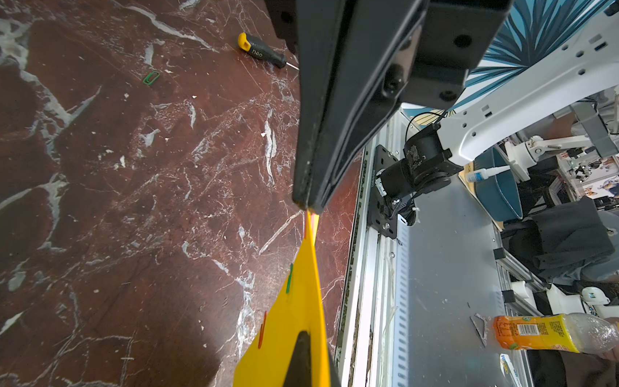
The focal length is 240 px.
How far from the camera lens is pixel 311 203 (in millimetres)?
91

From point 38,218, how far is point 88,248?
0.134ft

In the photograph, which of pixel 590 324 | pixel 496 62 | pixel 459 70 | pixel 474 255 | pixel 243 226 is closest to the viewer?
pixel 459 70

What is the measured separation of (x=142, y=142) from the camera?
0.269 m

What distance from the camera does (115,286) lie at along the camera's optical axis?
0.211m

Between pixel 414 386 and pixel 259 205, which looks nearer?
pixel 259 205

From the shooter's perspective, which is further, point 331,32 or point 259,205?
point 259,205

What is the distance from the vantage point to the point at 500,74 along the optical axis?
594mm

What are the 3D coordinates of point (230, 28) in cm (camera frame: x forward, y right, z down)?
(41.7, -13.3, -25.7)

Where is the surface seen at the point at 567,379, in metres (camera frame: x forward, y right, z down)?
(0.622, 0.674, 0.456)

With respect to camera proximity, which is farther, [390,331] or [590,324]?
[590,324]

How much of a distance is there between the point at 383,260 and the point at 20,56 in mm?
502

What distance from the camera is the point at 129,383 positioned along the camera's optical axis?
0.193m

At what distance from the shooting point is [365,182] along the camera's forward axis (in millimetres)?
480

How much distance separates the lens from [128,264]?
0.222 m

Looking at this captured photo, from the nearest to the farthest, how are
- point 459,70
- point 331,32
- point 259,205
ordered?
point 331,32 < point 459,70 < point 259,205

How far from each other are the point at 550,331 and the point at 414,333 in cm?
30.9

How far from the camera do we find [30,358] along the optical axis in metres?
0.170

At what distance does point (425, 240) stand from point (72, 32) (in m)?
0.623

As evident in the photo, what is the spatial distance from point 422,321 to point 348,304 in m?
0.169

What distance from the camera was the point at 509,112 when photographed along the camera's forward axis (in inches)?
12.42

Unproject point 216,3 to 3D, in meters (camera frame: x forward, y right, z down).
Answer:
(0.419, -0.156, -0.297)

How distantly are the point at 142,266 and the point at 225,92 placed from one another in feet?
0.804
